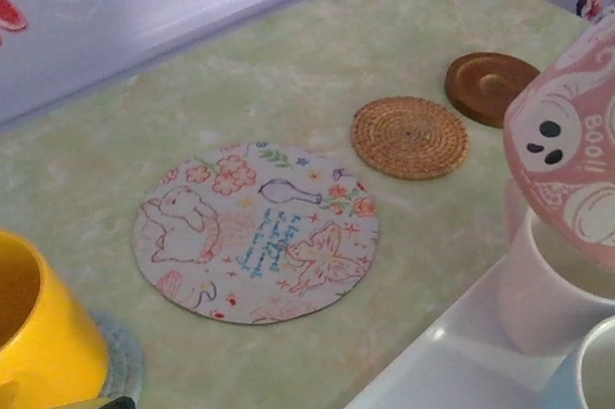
The patterned coaster near column 256, row 233 width?

18.1 cm.

Estimate depth: the patterned coaster near column 256, row 233.

38.2 cm.

At what distance from the camera does the yellow cup appear?

22.2 cm.

